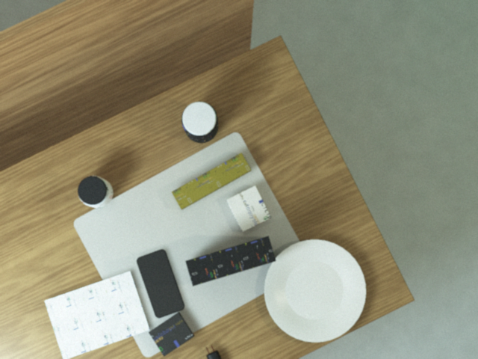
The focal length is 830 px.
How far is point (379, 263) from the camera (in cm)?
205.4
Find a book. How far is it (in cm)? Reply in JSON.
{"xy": [97, 315], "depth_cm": 202.6}
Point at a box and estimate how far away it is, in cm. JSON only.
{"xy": [211, 181], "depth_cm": 203.2}
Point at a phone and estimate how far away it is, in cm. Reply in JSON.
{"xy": [160, 283], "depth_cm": 203.7}
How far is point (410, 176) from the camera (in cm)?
294.6
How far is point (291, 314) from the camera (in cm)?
203.3
